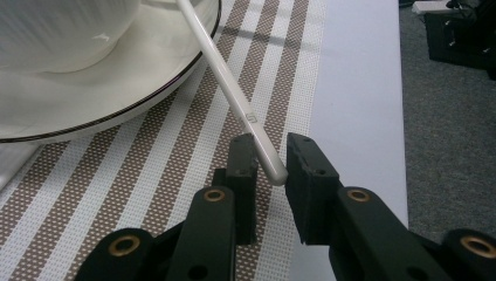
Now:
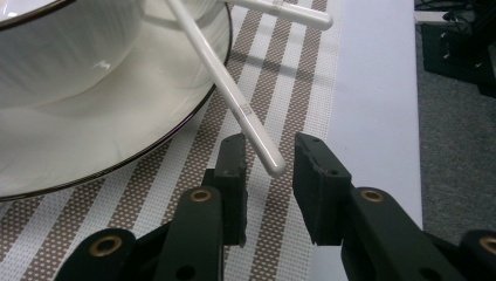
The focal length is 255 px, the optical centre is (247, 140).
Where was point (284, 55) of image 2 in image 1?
[273, 27]
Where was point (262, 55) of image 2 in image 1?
[252, 29]
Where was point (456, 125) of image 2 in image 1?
[466, 112]
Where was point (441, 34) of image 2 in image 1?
[445, 22]
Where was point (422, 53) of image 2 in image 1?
[427, 42]
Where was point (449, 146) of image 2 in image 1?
[460, 134]
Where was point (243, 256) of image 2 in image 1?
hidden
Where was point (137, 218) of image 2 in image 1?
[143, 167]
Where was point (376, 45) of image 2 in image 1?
[360, 15]
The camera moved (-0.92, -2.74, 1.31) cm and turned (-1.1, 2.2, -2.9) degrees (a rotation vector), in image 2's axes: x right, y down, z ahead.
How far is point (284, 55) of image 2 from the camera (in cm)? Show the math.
In image 1: (273, 27)
Lens distortion: small
With the camera's turn undone = (273, 27) rotated by (1.1, -2.2, 2.9) degrees = (269, 23)
Parallax in y = 23 - 55 = -32 px
Pixels from centre = 23 - 140 = -117 px
Depth = (focal length · move down - pixels from centre · move ahead) / parallax = (255 · (-2.74) - (-117) · 1.31) / (-32) = (-698.7 - (-153.27)) / (-32) = -545.43 / (-32) = 17.0 cm
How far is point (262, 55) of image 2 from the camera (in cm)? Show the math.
In image 1: (252, 29)
Lens distortion: small
With the camera's turn undone = (252, 29) rotated by (1.1, -2.2, 2.9) degrees = (248, 23)
Parallax in y = 23 - 55 = -32 px
Pixels from centre = 23 - 140 = -117 px
Depth = (focal length · move down - pixels from centre · move ahead) / parallax = (255 · (-2.74) - (-117) · 1.31) / (-32) = (-698.7 - (-153.27)) / (-32) = -545.43 / (-32) = 17.0 cm
